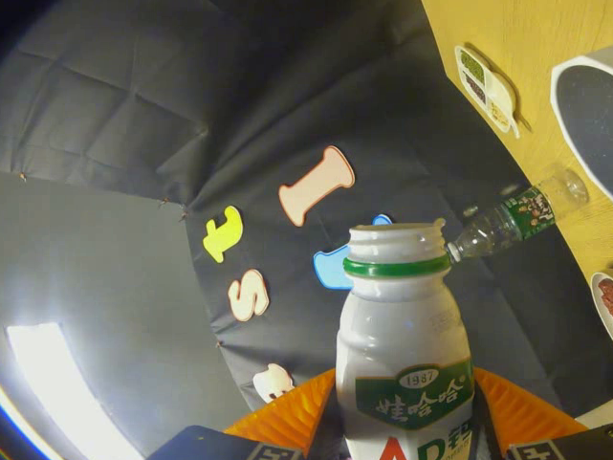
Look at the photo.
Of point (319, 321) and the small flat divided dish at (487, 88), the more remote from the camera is point (319, 321).
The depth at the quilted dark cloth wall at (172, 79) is 31.8 inches.
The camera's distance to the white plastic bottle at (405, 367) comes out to 3.4 inches.
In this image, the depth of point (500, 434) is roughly 2.5 inches.
